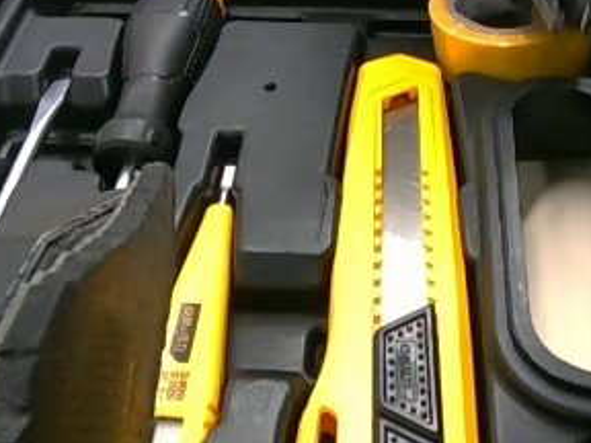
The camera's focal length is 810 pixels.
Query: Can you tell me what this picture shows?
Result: It shows a close view of a black tool case holding a yellow utility knife, a yellow tester-style screwdriver, a black-handled screwdriver and part of a yellow roll.
Query: Can you tell how far point (353, 1) is from the camera?
Result: ~26.6 centimetres
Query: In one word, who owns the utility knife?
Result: Unknown
Query: which of the yellow tape roll seen at (503, 39) and point (113, 13) does the camera see from farther away
Result: Point (113, 13)
Query: At what distance from the camera does point (401, 224) appear?
Result: ~19.2 centimetres
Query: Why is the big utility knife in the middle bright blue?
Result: The utility knife isn't blue; it's yellow with a black slider.
